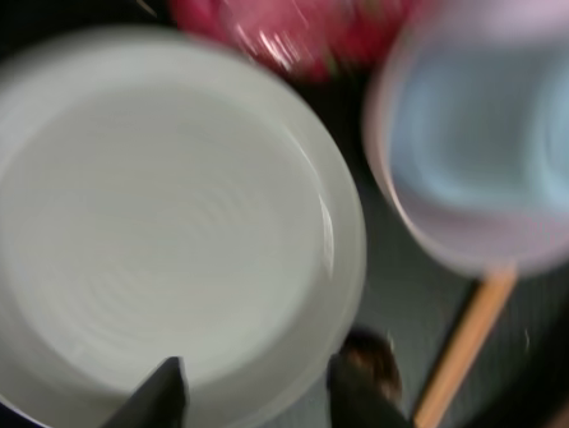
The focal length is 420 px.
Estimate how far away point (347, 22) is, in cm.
17.7
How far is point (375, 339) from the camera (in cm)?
23.3
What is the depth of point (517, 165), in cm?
13.6
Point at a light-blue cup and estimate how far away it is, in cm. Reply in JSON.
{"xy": [530, 129], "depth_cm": 12.9}
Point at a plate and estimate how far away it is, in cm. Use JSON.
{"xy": [138, 222], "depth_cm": 18.8}
